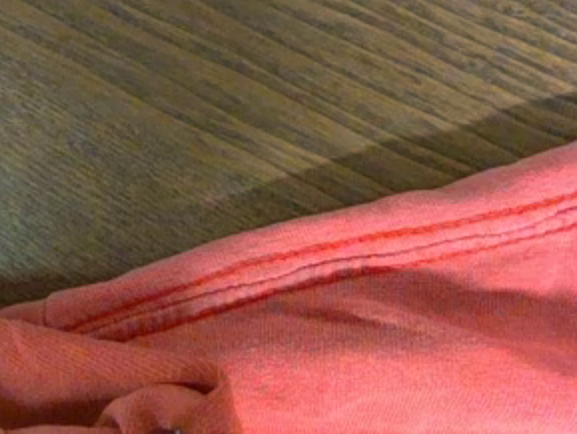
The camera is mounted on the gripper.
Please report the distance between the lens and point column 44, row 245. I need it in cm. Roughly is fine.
Depth: 15 centimetres.
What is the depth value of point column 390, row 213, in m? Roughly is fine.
I'd say 0.14 metres.
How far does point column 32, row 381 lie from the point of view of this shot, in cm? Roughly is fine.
13 centimetres.
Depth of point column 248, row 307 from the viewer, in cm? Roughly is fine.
Around 14 centimetres.
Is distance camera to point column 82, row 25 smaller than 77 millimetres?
no
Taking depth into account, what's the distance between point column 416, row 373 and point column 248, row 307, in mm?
36 millimetres
